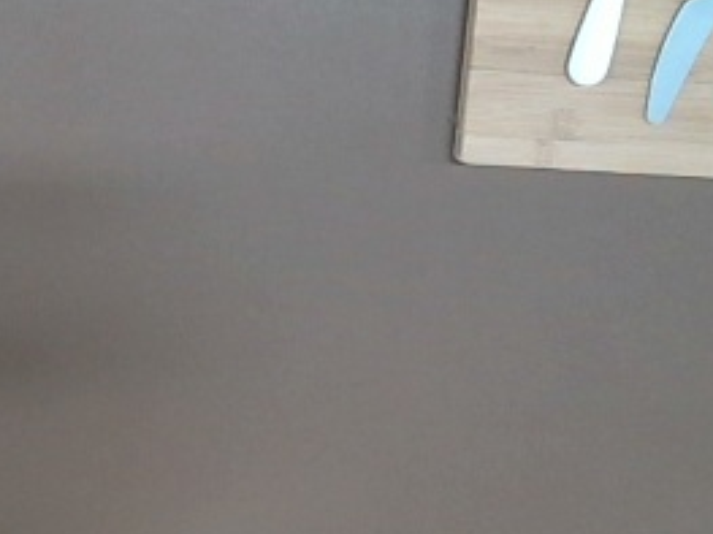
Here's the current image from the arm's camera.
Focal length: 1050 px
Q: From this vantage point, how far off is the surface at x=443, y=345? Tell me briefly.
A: 66.9 cm.
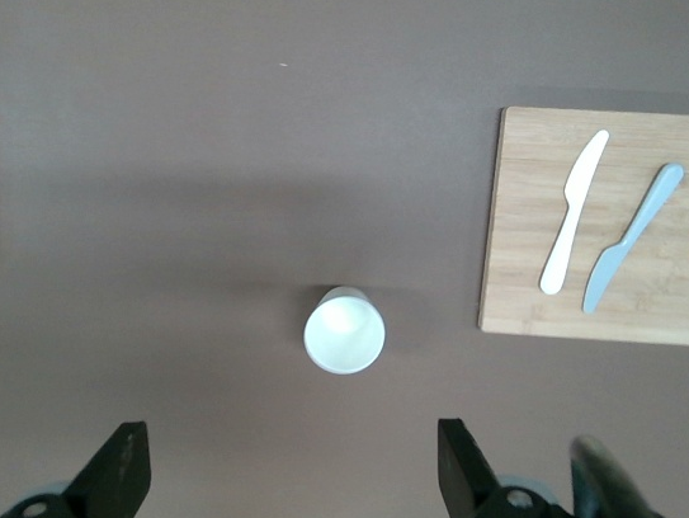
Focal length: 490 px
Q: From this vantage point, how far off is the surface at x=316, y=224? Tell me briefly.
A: 53.1 cm.
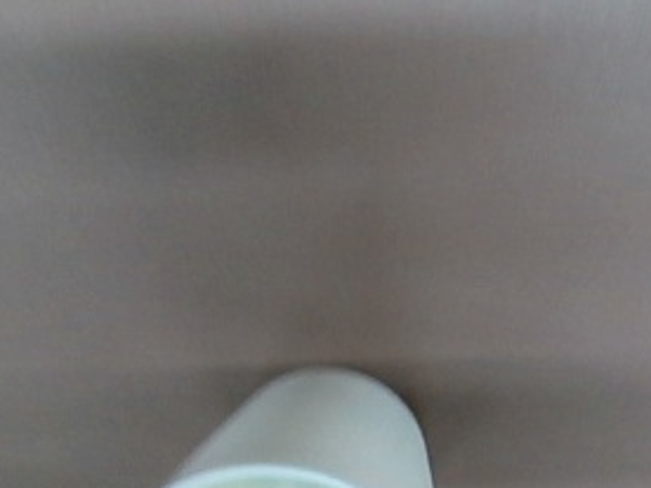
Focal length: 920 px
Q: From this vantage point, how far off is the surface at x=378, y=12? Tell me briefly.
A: 22.9 cm.
